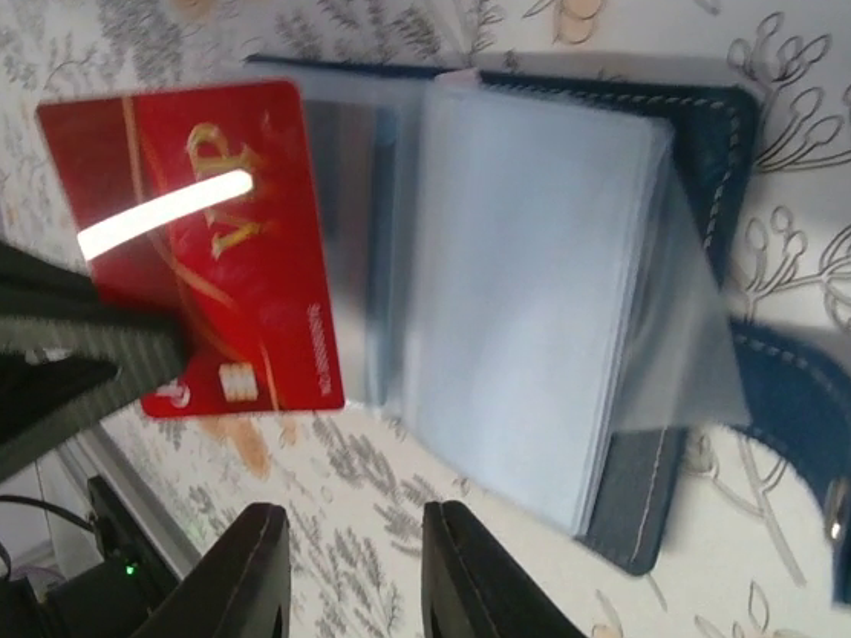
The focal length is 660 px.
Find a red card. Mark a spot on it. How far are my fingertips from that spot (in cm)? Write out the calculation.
Where the fingertips would meet: at (365, 534), depth ≈ 9.5 cm
Red card: at (225, 265), depth ≈ 14.7 cm
Forward = object depth − fingertip depth = 14.7 − 9.5 = 5.2 cm
Right of the fingertips ≈ -3.0 cm
Down from the fingertips ≈ -4.2 cm
Distance = √(forward² + right² + down²) = √(5.2² + (-3.0)² + (-4.2)²) = 7.3 cm
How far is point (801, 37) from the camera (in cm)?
10.3
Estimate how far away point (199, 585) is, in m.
0.067
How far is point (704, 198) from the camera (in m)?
0.116
